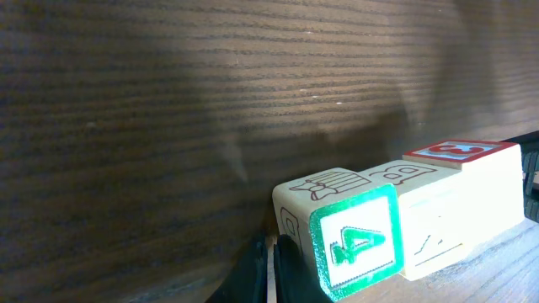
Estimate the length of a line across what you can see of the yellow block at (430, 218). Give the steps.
Real span ≈ 4.0 cm
Endpoints: (407, 161), (449, 264)
Span in pixels = sqrt((449 - 407)^2 + (264 - 161)^2) = 111 px
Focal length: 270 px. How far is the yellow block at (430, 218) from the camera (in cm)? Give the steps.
Depth = focal length * real span / span in pixels = 270 * 4.0 / 111 = 9.7 cm
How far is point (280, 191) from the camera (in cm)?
9.4
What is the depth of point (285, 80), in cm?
10.4
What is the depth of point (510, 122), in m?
0.204
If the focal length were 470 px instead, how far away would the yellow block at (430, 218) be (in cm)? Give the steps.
Depth = focal length * real span / span in pixels = 470 * 4.0 / 111 = 16.9 cm
